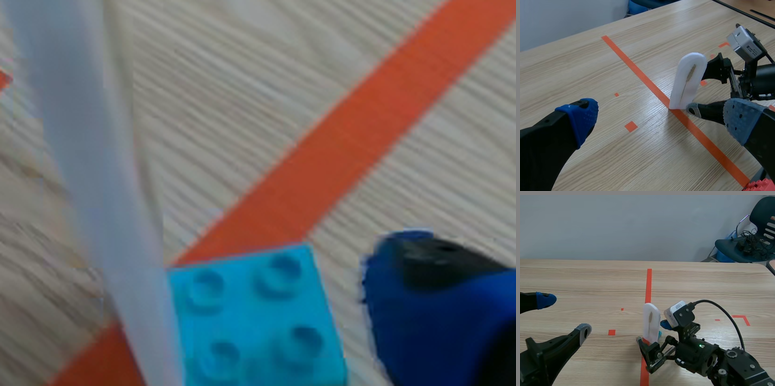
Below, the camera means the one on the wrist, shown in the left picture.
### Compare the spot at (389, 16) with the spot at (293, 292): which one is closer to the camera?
spot at (293, 292)

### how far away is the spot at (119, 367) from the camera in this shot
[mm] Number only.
163

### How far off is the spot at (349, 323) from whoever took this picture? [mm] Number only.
169

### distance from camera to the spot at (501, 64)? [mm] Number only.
210

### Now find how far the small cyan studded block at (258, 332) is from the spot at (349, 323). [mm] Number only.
35

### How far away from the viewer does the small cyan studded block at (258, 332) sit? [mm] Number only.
141

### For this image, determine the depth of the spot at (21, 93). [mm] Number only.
214

